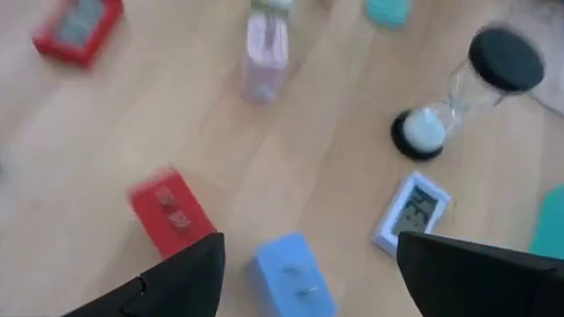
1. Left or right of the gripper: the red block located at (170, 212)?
My answer: left.
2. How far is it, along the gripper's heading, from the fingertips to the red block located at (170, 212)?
Around 57 millimeters forward.
